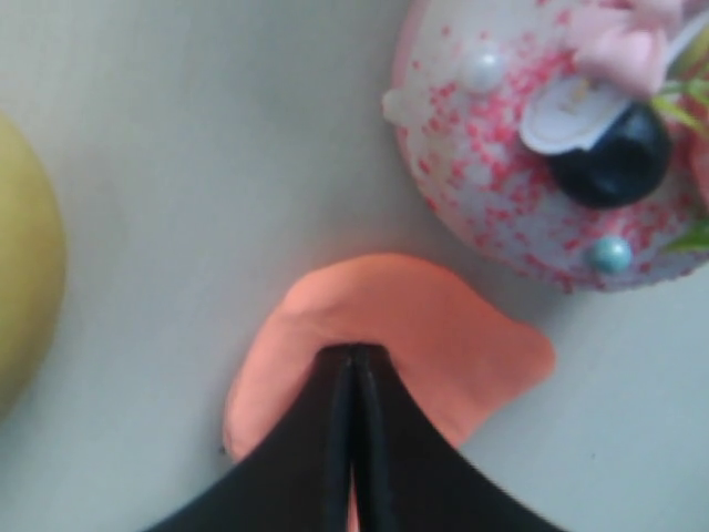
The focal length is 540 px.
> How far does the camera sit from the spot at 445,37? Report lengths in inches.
3.0 inches
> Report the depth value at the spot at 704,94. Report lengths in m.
0.068 meters
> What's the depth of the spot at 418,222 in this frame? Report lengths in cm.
11.9 centimeters
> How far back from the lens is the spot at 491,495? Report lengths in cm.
6.6 centimeters
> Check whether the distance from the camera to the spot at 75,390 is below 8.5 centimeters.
no
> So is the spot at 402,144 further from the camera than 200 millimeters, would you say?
no
